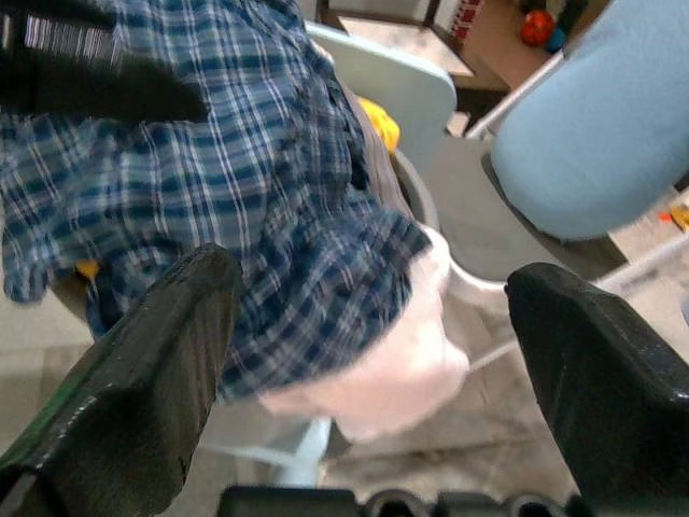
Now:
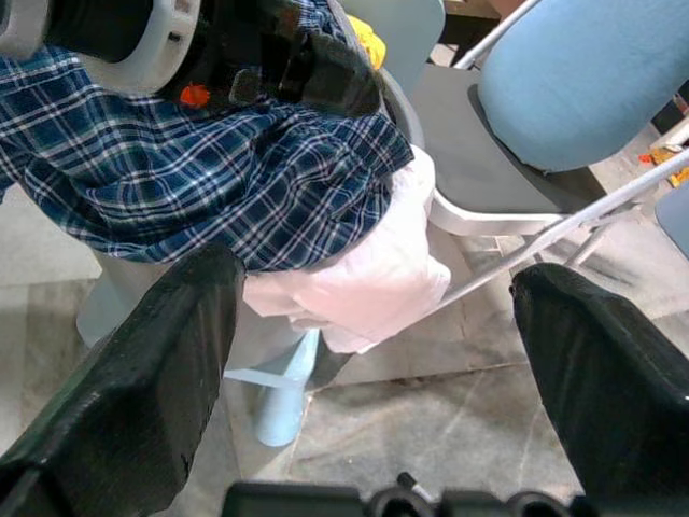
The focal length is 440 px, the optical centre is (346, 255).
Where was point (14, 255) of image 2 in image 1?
[35, 318]
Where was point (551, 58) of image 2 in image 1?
[563, 130]
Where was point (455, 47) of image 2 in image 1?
[468, 116]
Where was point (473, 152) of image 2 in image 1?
[488, 220]
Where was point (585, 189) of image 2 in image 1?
[604, 255]
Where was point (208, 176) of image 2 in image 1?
hidden
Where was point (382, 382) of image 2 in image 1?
[400, 455]
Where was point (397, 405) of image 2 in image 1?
[416, 481]
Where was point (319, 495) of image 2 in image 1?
on the gripper
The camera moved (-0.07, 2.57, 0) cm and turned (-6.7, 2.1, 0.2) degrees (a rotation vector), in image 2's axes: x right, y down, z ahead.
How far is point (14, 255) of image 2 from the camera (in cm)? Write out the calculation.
In image 1: (35, 318)
Lens distortion: small
Without the rotation = (35, 318) rotated by (6.7, -2.1, -0.2) degrees = (14, 268)
Parallax in y = 268 - 255 = 13 px
Pixels from centre = 268 - 255 = 13 px
Depth = (focal length * move down - pixels from centre * move ahead) / parallax = (440 * 2.57 - 13 * 0) / 13 = (1130.8 - 0) / 13 = 1130.8 / 13 = 87.0 cm
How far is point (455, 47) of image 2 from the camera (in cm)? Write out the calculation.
In image 1: (468, 116)
Lens distortion: small
Without the rotation = (468, 116) rotated by (6.7, -2.1, -0.2) degrees = (455, 58)
Parallax in y = 58 - 47 = 11 px
Pixels from centre = 58 - 255 = -197 px
Depth = (focal length * move down - pixels from centre * move ahead) / parallax = (440 * 2.57 - (-197) * 0) / 11 = (1130.8 - 0) / 11 = 1130.8 / 11 = 102.8 cm
